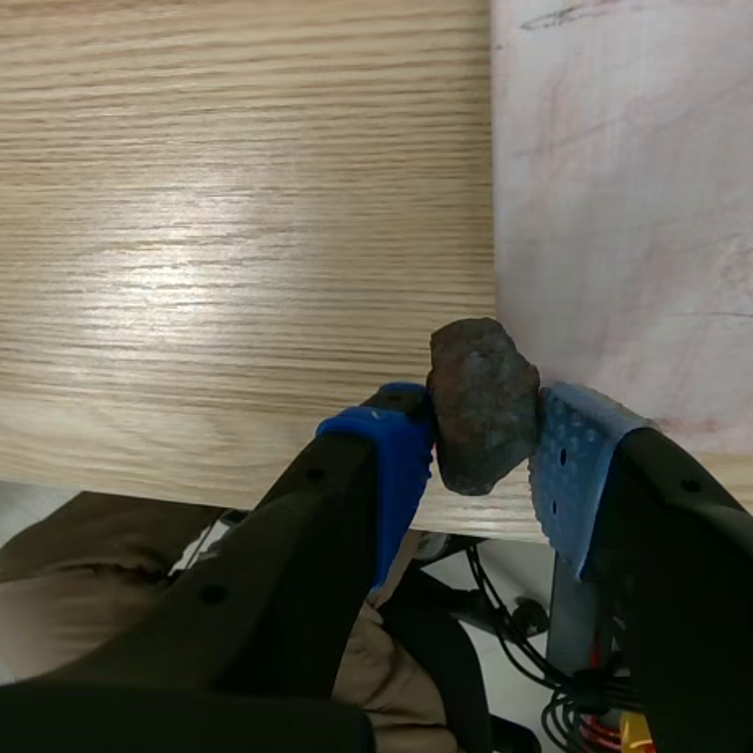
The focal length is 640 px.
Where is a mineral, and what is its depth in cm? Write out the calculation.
Position in the image: (482, 404)
Edge pixels: (473, 319), (498, 481)
Size in the image = √((498 - 473)² + (481 - 319)²) = 164 px
Actual size ≈ 3.4 cm
Depth = focal length × actual size / size in the image = 640 × 3.4 / 164 = 13.3 cm
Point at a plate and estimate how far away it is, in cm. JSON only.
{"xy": [698, 195], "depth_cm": 9.4}
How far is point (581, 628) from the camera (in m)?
0.452
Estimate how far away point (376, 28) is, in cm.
9.9
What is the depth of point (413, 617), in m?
0.663
